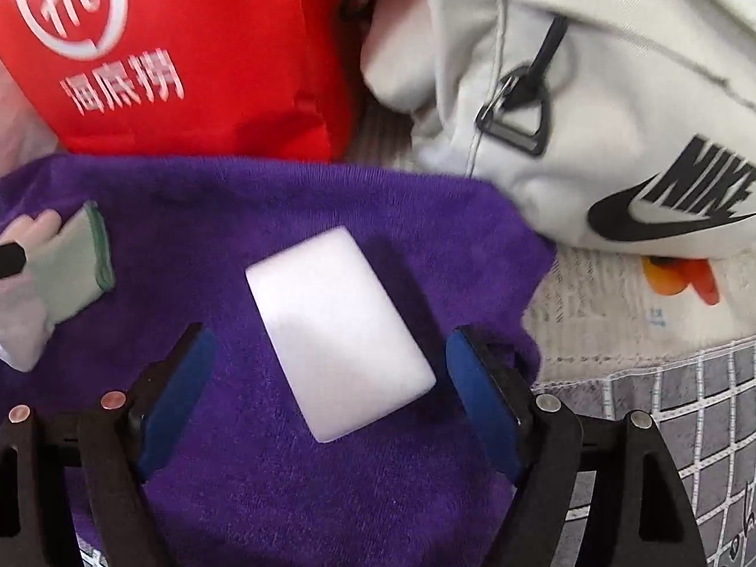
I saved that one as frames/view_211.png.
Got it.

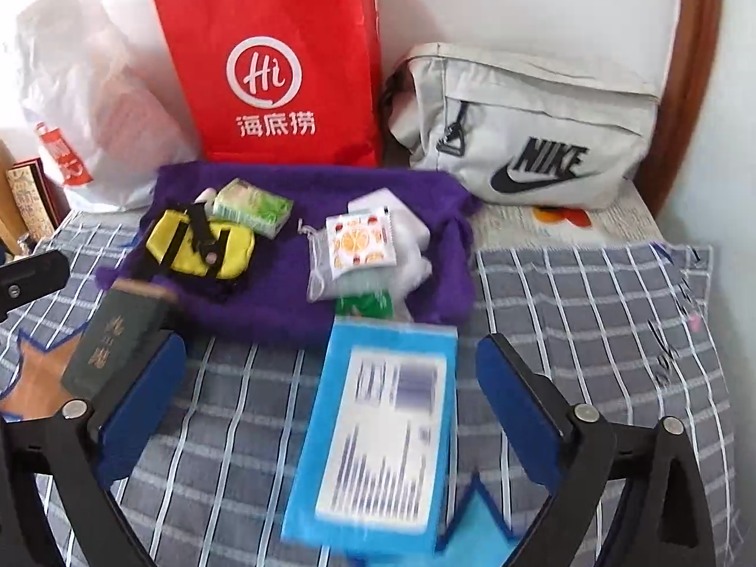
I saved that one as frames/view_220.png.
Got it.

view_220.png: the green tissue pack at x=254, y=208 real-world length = 8.1 centimeters
